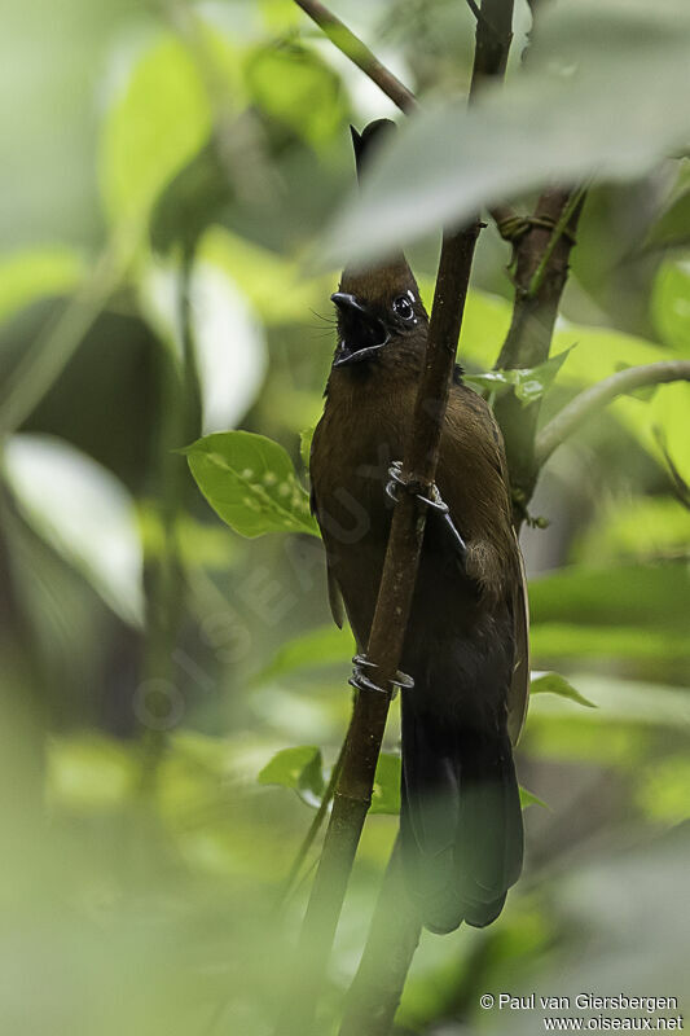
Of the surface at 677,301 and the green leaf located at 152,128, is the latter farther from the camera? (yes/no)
Yes.
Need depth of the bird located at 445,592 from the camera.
68.4 cm.
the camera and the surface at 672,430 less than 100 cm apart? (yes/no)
Yes.
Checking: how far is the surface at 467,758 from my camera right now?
68.1 cm.
